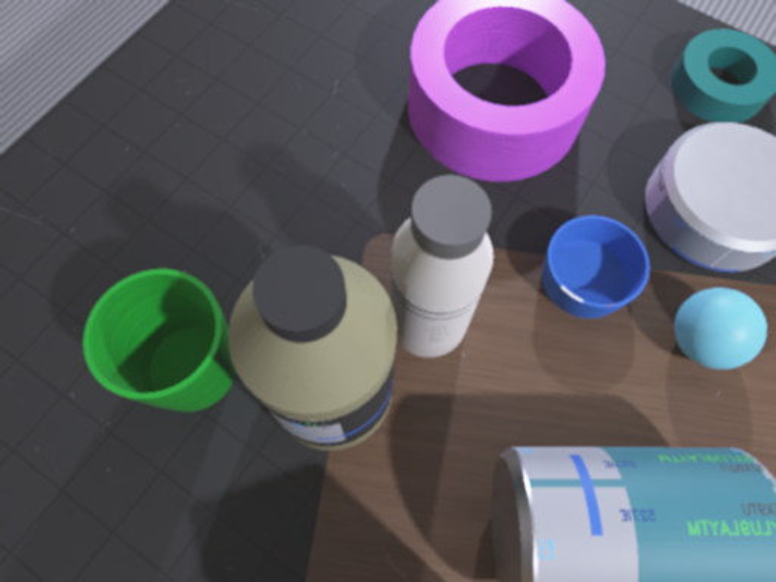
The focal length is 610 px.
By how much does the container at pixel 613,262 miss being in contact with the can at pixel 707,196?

2.6 cm

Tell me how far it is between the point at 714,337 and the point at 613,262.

7.3 cm

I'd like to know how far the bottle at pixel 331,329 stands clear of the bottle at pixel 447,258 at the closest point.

1.1 cm

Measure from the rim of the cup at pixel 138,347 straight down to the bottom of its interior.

6.0 cm

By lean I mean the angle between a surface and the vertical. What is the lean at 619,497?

69°

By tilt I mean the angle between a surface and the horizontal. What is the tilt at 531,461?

52°

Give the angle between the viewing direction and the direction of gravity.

22°

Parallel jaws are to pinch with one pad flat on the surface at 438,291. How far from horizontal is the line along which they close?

19°

